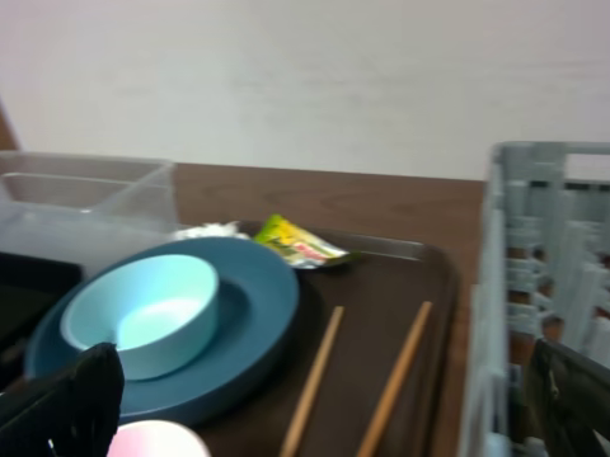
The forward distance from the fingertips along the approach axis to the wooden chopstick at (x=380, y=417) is 12 cm.
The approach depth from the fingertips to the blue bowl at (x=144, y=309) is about 24 cm.
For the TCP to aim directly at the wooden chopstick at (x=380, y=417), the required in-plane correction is 4 cm right and 16 cm down.
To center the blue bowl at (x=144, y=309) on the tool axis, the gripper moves 16 cm left and 15 cm down.
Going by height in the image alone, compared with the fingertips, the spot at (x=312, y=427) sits lower.
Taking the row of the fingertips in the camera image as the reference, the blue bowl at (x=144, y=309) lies above it.
